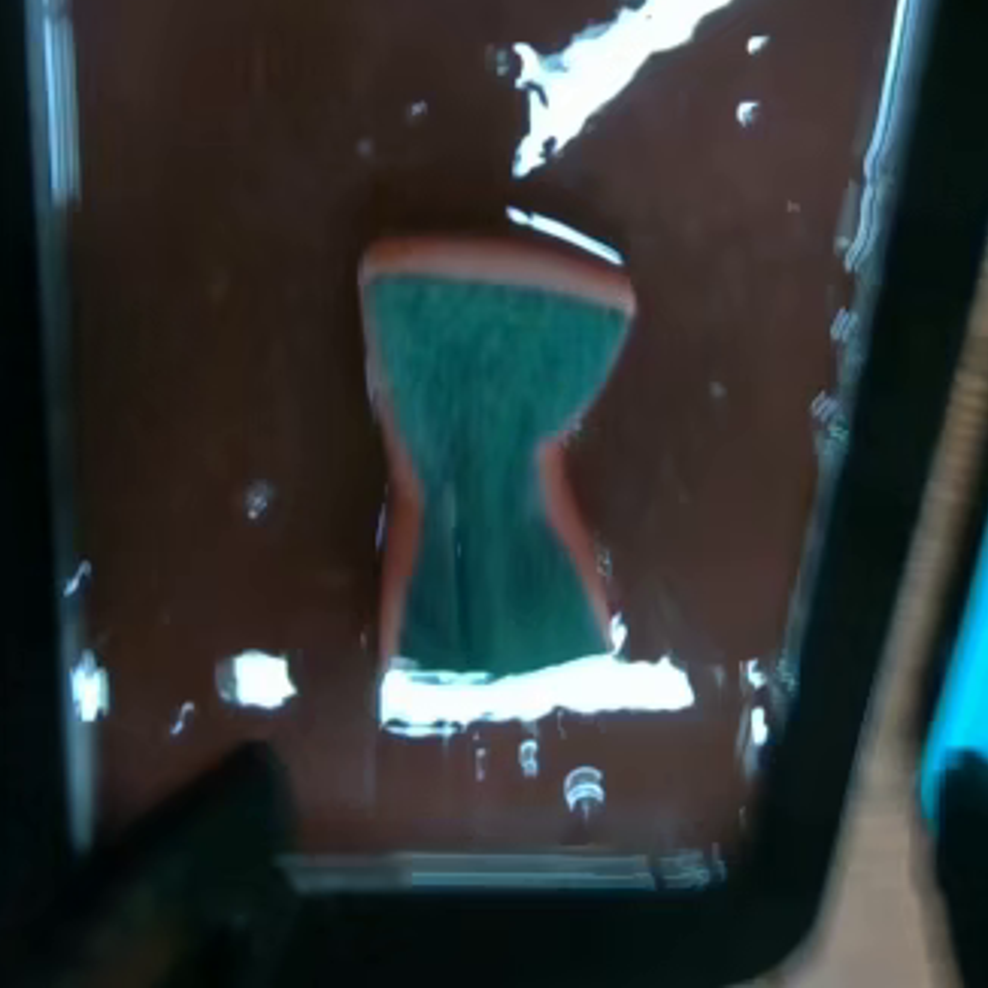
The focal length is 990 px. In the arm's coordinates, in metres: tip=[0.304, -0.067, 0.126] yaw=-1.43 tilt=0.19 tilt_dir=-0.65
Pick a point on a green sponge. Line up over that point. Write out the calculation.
Green sponge: at (495, 316)
Where the gripper would land: (531, 440)
Offset right in the picture ≈ -0.007 m
Offset up in the picture ≈ 0.025 m
Picture right, in the arm's axes = (cos(yaw), sin(yaw)) = (cos(-1.43), sin(-1.43)) = (0.140, -0.990)
Picture up, in the arm's axes = (-sin(yaw), cos(yaw)) = (0.990, 0.140)
Move = offset right × picture right + offset up × picture up = -0.007 × (0.140, -0.990) + 0.025 × (0.990, 0.140) = (0.024, 0.010) m
Target = tip + move = (0.304, -0.067) + (0.024, 0.010) = (0.328, -0.057) m
Distance to move = √(0.024² + 0.010²) = 0.026 m
Already lined up (within 0.02 m)? 0.026 ≥ 0.02, so no
